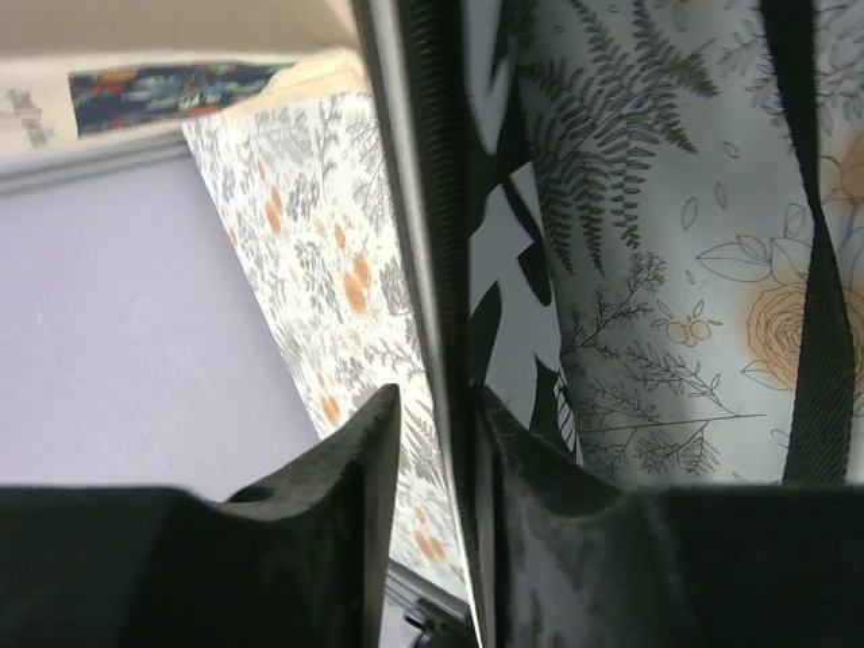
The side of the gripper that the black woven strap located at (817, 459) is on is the right.
